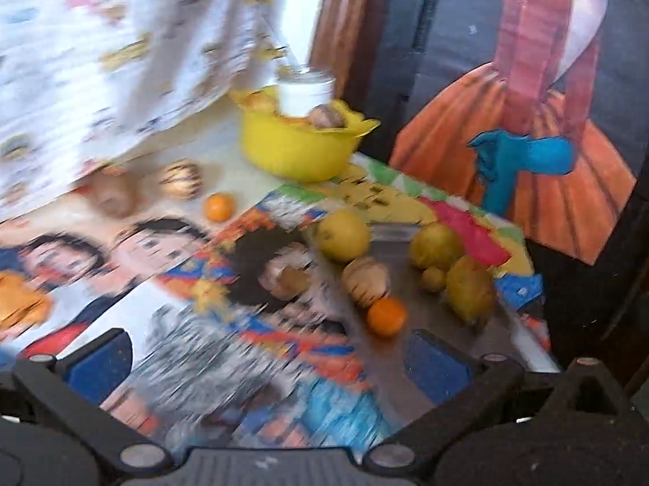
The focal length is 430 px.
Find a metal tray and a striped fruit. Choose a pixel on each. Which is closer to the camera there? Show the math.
Metal tray: at (511, 336), depth ≈ 37.3 cm
Striped fruit: at (181, 180), depth ≈ 46.8 cm
Compare the depths: 37.3 < 46.8
Answer: metal tray
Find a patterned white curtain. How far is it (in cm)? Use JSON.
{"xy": [6, 32], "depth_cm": 23.3}
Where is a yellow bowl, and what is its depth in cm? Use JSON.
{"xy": [299, 150], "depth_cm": 56.4}
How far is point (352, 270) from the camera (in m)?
0.375
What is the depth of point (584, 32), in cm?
64.8
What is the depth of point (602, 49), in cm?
64.3
